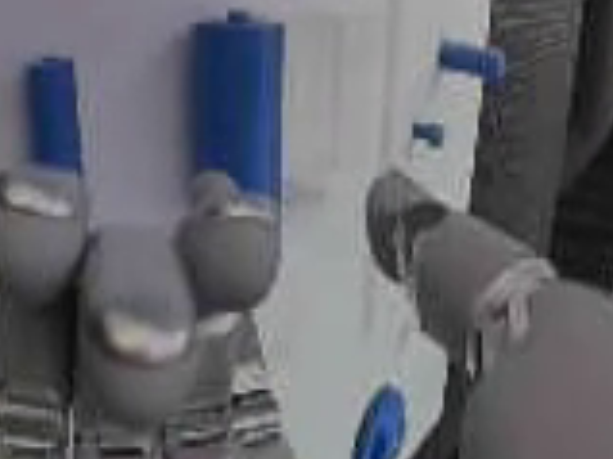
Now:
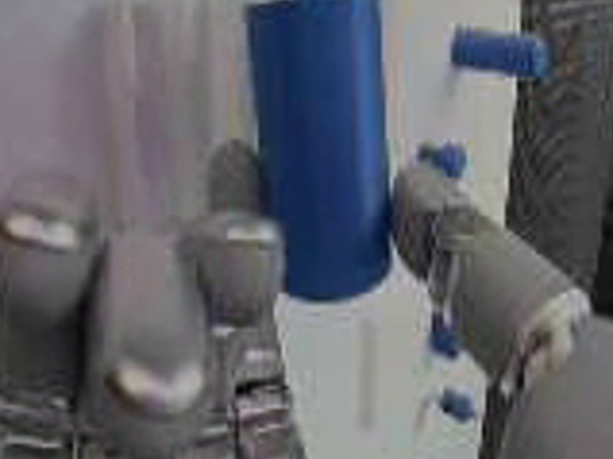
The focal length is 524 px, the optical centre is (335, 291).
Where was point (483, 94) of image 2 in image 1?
[457, 92]
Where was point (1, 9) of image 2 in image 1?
[180, 9]
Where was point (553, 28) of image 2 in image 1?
[512, 41]
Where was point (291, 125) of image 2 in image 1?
moved
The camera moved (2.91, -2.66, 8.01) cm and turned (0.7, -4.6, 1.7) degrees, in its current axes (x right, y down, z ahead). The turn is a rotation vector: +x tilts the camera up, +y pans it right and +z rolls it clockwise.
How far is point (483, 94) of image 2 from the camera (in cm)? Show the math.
Match in image 1: (457, 92)
Lens distortion: too large to triangulate
Depth by eye ≈ 27.7 cm
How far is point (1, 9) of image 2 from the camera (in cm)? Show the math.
Match in image 1: (180, 9)
Lens distortion: too large to triangulate
Depth by eye ≈ 9.3 cm
